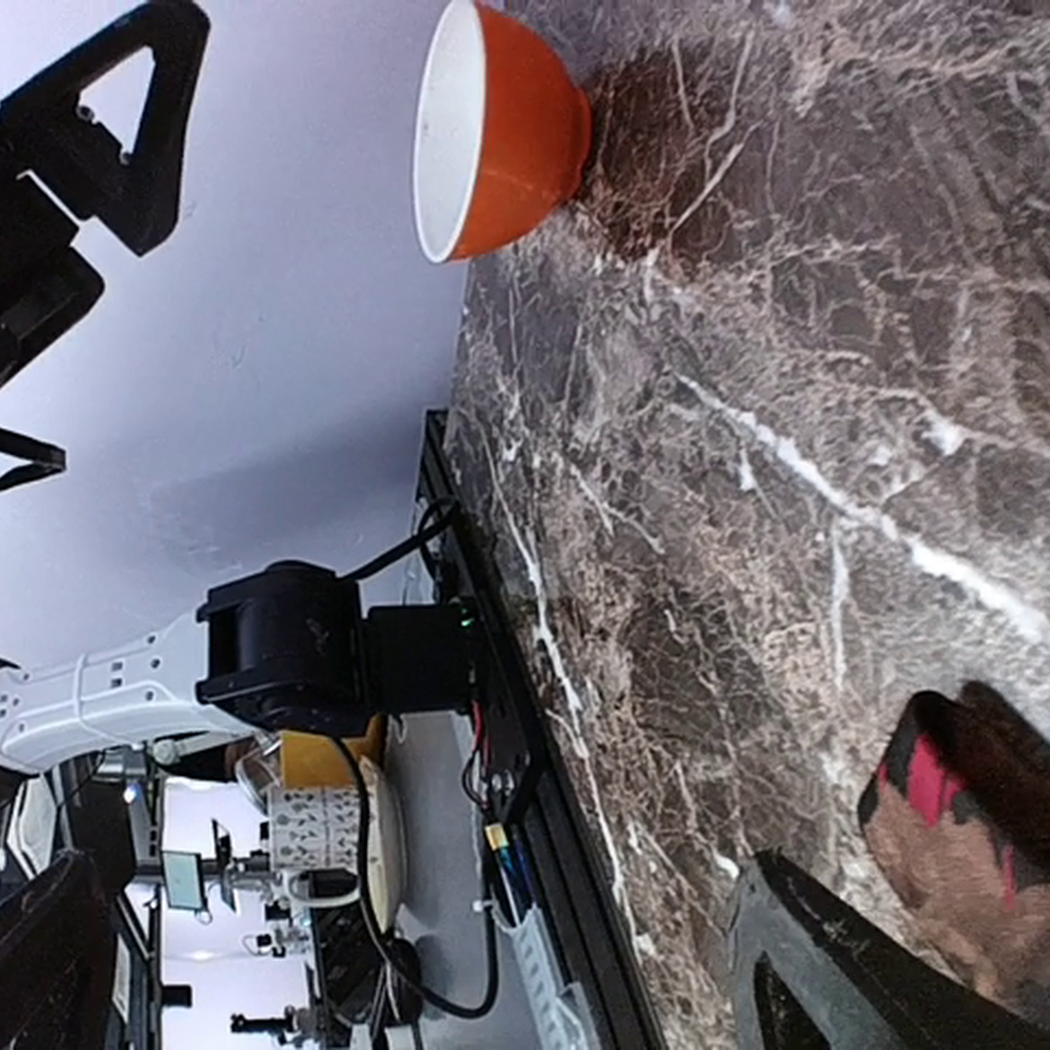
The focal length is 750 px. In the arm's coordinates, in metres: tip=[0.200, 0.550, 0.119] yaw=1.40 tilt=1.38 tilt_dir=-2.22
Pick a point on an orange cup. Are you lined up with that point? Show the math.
Orange cup: at (504, 136)
Spot straight below the gripper: (907, 802)
Error right in the image: about -0.135 m
Error up in the image: about 0.194 m
Image right, in the arm's axes = (cos(yaw), sin(yaw)) = (cos(1.40), sin(1.40)) = (0.170, 0.985)
Image up, in the arm's axes = (-sin(yaw), cos(yaw)) = (-0.985, 0.170)
Move = error right * image right + error up * image up = -0.135 * (0.170, 0.985) + 0.194 * (-0.985, 0.170) = (-0.214, -0.100) m
New position = tip + move = (0.200, 0.550) + (-0.214, -0.100) = (-0.014, 0.450) m
Distance to move = sqrt((-0.214)^2 + (-0.100)^2) = 0.236 m
Lined up (within 0.02 m)? 0.236 >= 0.02, so no
